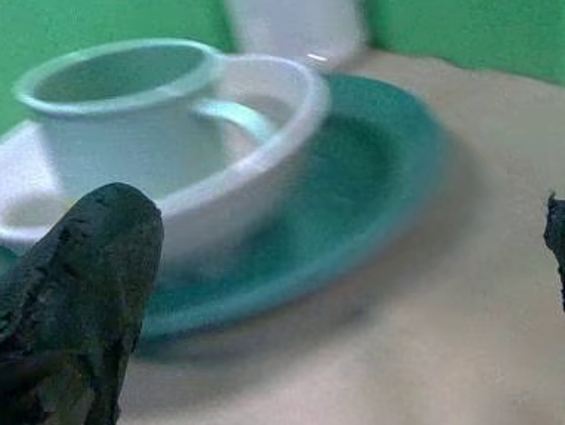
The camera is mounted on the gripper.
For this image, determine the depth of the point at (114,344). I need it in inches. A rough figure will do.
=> Maybe 3 inches.
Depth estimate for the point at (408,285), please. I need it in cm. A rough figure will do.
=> About 23 centimeters.
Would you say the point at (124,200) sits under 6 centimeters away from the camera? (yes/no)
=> No.
